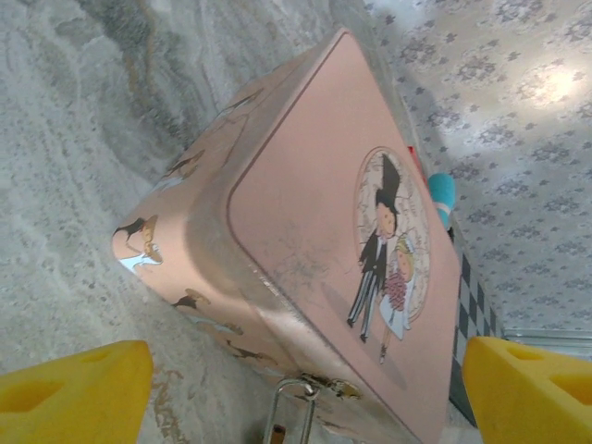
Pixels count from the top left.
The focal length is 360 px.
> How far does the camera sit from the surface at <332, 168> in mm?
190
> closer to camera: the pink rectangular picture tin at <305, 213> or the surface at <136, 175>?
pink rectangular picture tin at <305, 213>
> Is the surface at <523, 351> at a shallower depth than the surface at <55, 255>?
Yes.
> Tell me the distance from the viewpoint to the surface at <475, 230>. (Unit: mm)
731
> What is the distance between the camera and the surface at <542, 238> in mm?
690
